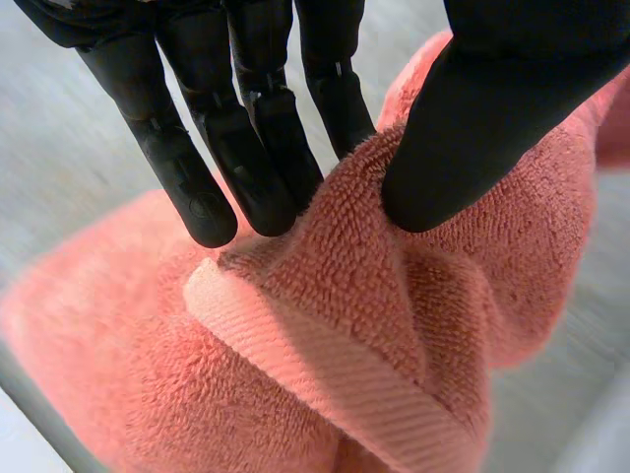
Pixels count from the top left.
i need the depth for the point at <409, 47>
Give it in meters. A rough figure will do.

0.61 m.

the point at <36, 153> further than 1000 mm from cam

Nope.

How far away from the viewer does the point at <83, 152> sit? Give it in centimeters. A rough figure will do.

60 cm.

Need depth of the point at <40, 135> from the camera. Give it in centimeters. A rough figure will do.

61 cm.

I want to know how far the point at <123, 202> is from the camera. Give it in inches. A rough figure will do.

23 in.

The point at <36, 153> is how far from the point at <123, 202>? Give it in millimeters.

170 mm.

